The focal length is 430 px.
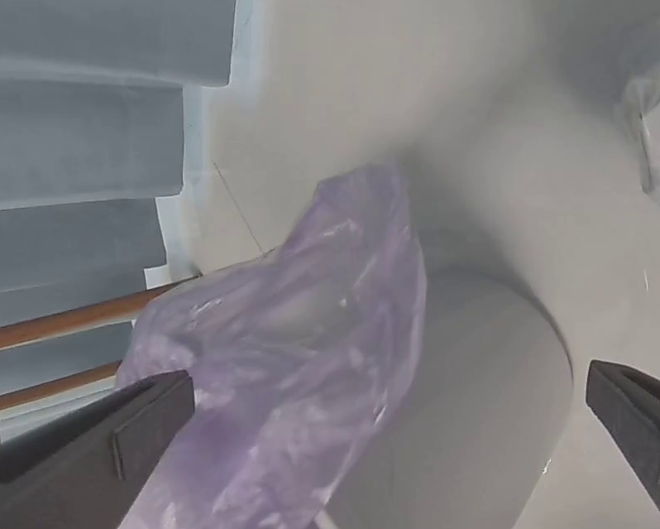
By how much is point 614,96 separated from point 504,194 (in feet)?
0.356

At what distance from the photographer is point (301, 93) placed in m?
0.434

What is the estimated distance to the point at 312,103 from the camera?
0.426 m

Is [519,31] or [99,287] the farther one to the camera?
[99,287]

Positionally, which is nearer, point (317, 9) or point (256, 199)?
point (317, 9)

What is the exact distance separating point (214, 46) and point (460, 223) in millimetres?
348

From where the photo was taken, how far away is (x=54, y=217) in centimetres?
59.5

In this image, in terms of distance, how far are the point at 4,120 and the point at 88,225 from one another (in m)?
0.228

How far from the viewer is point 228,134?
21.85 inches

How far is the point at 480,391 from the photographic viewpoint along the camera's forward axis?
0.761ft

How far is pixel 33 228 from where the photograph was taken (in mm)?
580

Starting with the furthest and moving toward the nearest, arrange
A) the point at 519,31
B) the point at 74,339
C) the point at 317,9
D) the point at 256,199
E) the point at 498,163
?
1. the point at 74,339
2. the point at 256,199
3. the point at 317,9
4. the point at 498,163
5. the point at 519,31

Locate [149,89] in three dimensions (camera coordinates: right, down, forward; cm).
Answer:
(-25.3, -22.6, 53.9)

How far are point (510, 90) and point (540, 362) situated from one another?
0.640ft

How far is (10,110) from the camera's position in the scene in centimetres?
43.2

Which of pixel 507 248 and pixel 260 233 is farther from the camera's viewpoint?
pixel 260 233

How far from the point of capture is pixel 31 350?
80.5 cm

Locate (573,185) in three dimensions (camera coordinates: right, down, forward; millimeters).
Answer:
(168, -50, 263)

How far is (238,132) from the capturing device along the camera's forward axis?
21.13 inches

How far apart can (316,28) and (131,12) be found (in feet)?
0.649

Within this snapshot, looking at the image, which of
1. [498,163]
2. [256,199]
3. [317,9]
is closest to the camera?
[498,163]

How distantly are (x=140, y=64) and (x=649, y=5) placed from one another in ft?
1.534

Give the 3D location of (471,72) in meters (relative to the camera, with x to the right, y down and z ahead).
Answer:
(0.107, -0.145, 0.295)
